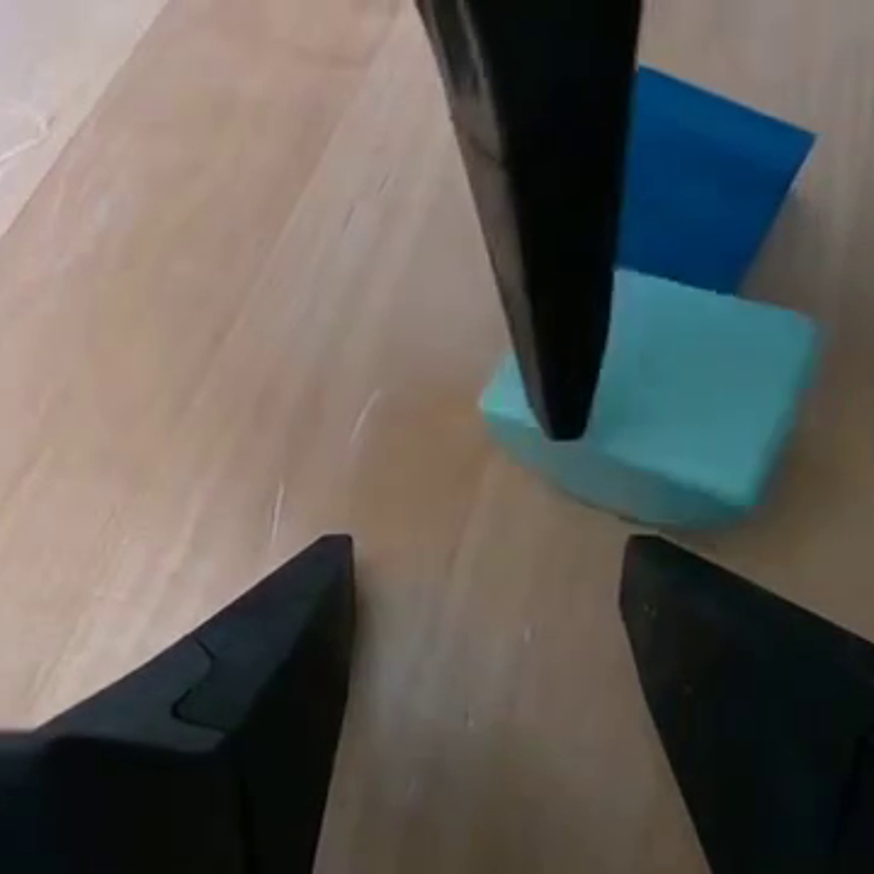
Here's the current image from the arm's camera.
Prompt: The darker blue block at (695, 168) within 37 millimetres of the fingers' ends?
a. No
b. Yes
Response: a

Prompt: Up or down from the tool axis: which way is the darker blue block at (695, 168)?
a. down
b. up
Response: b

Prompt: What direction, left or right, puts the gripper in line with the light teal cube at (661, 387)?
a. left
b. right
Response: b

